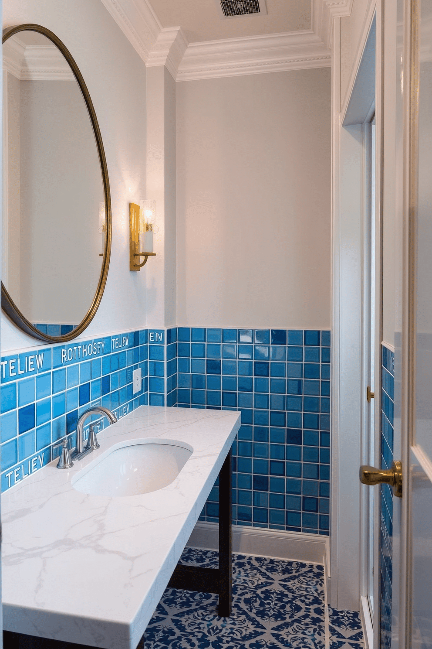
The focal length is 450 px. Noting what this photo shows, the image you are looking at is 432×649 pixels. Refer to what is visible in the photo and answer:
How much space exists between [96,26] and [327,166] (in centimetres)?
126

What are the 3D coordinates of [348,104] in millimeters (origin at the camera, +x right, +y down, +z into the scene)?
(513, -853, 1760)

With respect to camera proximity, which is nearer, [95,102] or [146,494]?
[146,494]

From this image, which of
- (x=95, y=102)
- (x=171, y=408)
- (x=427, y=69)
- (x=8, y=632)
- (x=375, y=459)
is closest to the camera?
(x=427, y=69)

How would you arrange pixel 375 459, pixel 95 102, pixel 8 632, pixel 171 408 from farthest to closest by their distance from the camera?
pixel 171 408, pixel 95 102, pixel 375 459, pixel 8 632

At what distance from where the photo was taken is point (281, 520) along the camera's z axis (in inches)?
97.7

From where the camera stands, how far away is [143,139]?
2377 millimetres

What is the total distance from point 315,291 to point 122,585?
1.83 metres

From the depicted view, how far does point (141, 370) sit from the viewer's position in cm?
234

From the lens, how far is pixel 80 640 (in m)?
0.82

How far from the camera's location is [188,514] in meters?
1.16

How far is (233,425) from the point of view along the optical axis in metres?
1.92

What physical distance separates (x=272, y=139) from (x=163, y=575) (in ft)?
7.13

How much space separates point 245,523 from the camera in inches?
99.7

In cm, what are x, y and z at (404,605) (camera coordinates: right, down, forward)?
(30, 44, 72)

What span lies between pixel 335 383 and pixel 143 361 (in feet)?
3.21

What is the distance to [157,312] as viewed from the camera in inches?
95.0

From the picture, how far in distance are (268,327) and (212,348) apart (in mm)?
337

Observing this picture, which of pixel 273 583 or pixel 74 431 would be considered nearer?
pixel 74 431

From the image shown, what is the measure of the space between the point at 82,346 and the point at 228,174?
1.33 meters

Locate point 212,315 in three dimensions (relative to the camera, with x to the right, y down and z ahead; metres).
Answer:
(-0.02, -0.05, 2.57)

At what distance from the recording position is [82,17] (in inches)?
68.3
